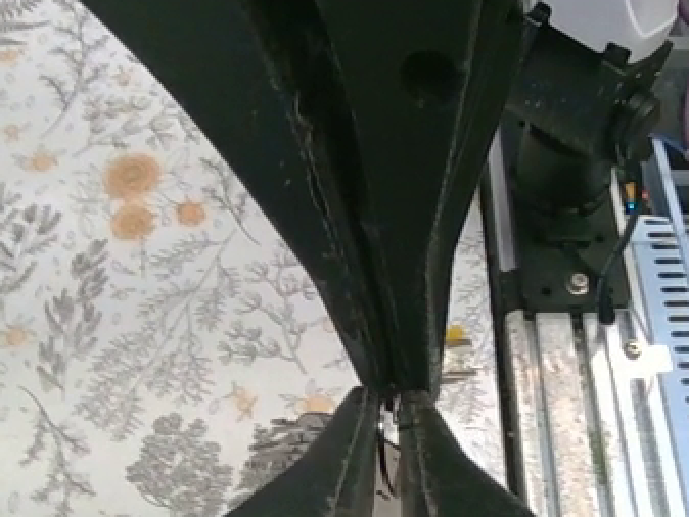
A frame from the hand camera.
Operator: Let me know the depth of the surface at (685, 274). I need it in cm.
Robot: About 50.9 centimetres.
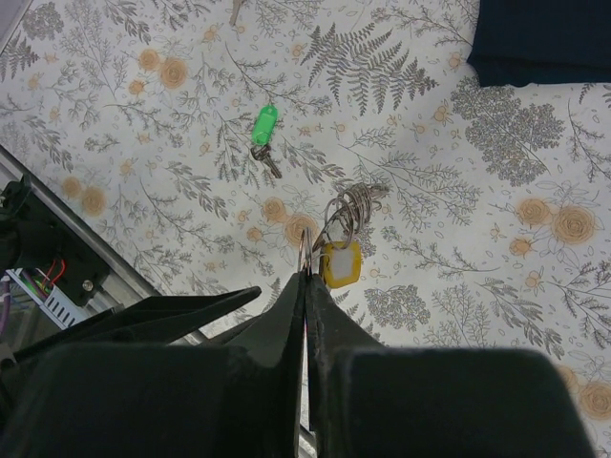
Operator: Let me know the depth of the surface at (424, 106). I need it in cm.
Robot: About 41.1 centimetres.
